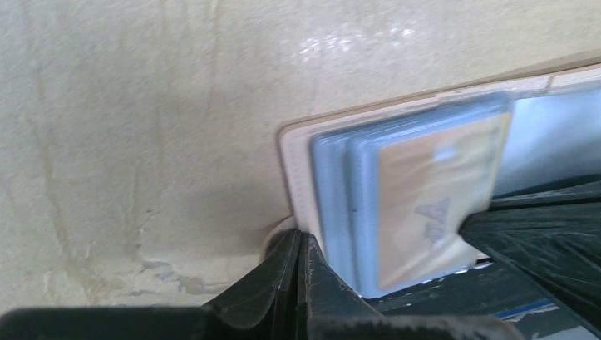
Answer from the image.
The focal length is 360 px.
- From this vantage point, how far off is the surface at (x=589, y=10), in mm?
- ~120 mm
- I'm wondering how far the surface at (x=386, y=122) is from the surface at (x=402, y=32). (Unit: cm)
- ~3.1 cm
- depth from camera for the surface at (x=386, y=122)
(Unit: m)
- ~0.127 m
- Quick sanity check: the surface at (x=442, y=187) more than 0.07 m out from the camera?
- yes
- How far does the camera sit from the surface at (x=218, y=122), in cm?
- ~11.7 cm
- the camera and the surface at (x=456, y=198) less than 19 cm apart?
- yes
